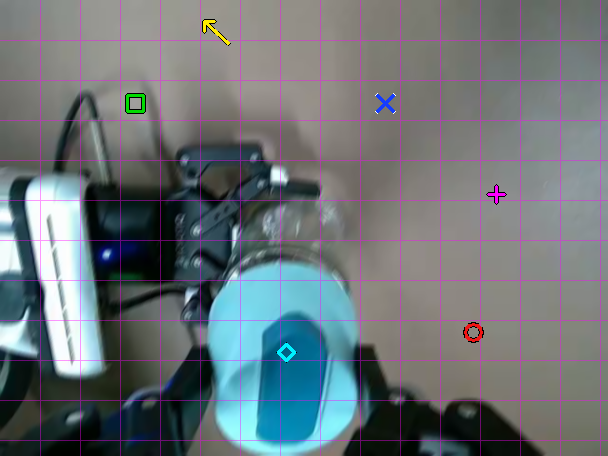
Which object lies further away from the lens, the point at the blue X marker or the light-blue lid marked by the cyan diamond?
The point at the blue X marker
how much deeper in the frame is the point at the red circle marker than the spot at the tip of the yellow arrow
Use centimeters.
6.8 cm
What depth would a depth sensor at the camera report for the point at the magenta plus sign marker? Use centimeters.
31.4 cm
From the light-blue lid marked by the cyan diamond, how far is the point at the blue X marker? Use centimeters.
23.9 cm
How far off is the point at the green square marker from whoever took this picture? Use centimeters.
29.6 cm
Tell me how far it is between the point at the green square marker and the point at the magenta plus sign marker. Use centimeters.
31.1 cm
